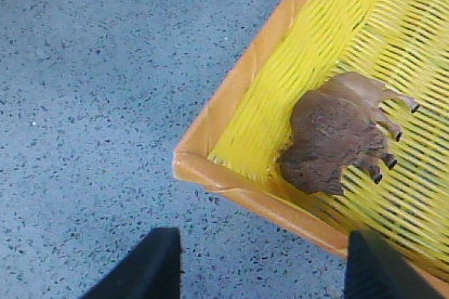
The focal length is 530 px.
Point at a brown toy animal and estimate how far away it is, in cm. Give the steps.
Location: (337, 117)
Edges: (291, 115), (394, 157)
Size in the image = √((394 - 291)² + (157 - 115)²) = 111 px
Physical size ≈ 5.9 cm
Depth = focal length · physical size / size in the image = 530 · 5.9 / 111 = 28.2 cm
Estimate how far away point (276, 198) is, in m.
0.219
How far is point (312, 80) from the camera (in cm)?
31.0
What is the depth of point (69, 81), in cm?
33.7
